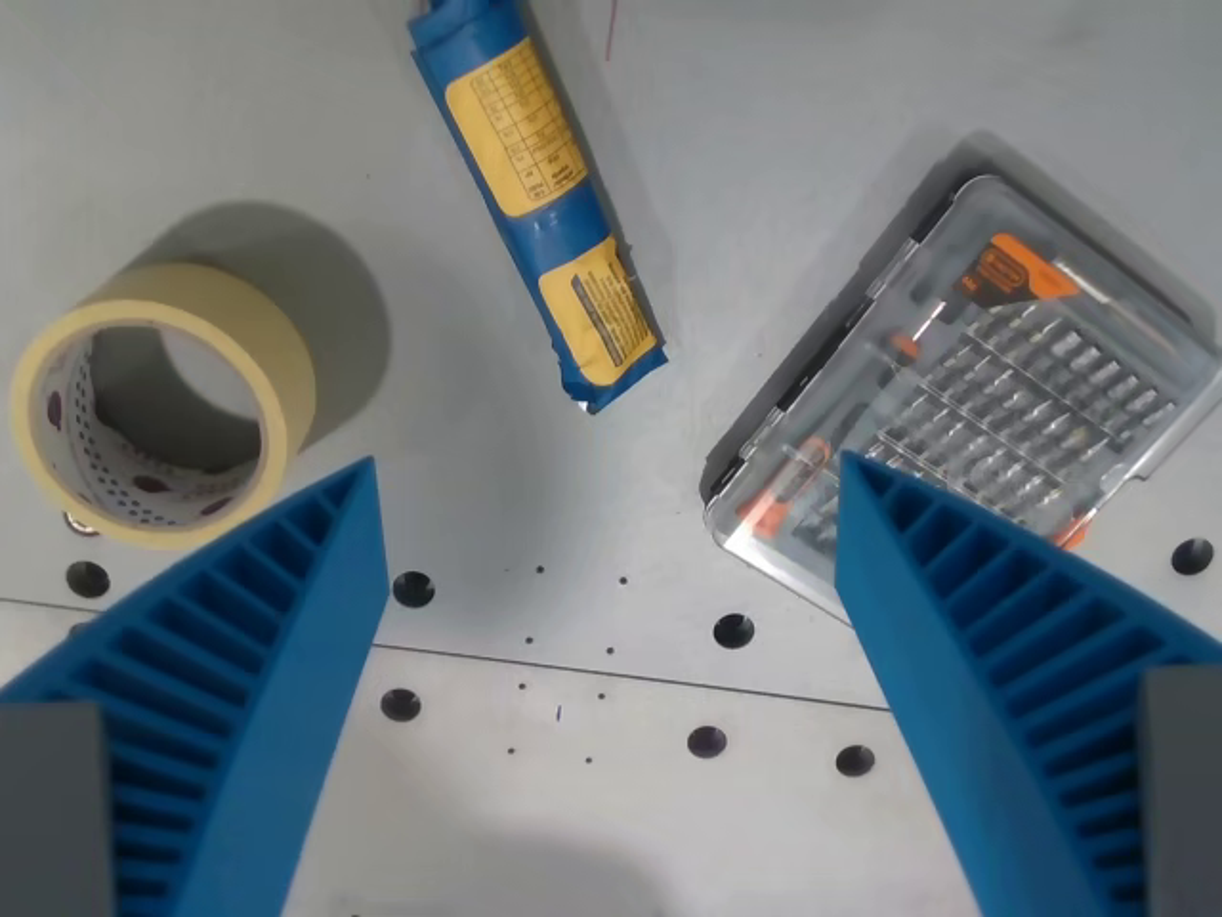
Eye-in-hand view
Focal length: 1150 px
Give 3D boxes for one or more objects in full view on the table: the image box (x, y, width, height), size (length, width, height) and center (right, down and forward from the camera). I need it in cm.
1. beige masking tape roll: [11, 264, 304, 284], [9.3, 9.1, 5.3], [-15.9, -2.2, 43.0] cm

